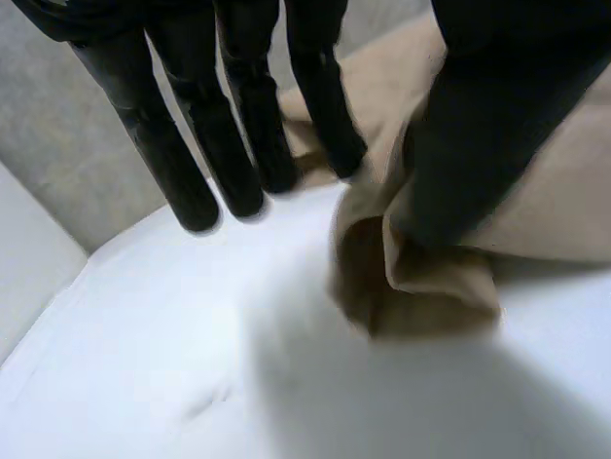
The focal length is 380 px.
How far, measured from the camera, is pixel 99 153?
25.80 inches

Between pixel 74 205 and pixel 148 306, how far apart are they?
17.71 inches

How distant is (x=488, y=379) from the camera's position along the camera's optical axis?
135 mm

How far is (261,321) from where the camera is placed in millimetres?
234

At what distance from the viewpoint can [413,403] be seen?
0.461 ft

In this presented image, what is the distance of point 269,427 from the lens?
0.16 metres

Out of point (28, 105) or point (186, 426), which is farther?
point (28, 105)

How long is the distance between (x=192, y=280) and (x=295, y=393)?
0.20 meters

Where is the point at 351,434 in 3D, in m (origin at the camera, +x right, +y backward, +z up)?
(0.017, -0.142, -0.077)

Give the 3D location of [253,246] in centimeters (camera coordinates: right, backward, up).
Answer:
(-4.6, -33.6, -1.5)

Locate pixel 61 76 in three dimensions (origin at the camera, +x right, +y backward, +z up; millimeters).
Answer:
(-385, -601, 242)

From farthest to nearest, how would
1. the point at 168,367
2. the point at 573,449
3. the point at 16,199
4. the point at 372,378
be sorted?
the point at 16,199 > the point at 168,367 > the point at 372,378 > the point at 573,449

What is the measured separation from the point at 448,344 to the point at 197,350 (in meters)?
0.16

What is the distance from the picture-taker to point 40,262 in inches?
22.37

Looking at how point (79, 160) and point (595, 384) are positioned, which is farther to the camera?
point (79, 160)

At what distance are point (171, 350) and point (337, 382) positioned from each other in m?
0.14

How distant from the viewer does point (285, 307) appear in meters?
0.23

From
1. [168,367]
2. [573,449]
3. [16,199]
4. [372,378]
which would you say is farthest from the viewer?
[16,199]

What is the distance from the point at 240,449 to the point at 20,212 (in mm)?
618

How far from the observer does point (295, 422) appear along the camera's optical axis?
0.16m

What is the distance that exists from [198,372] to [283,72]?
1.968ft

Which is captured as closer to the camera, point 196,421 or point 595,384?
point 595,384

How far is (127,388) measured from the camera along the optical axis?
0.24 meters
